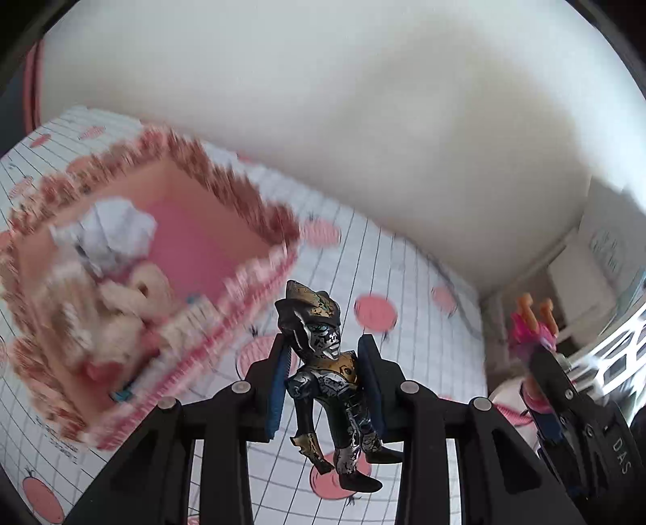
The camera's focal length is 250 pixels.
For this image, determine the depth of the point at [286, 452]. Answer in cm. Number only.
19.9
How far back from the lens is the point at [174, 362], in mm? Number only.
124
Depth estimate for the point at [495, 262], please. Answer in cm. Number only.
48.4
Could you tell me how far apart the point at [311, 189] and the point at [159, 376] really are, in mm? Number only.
406
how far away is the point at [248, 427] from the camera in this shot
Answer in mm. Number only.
64
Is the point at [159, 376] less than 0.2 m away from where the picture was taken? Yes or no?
Yes
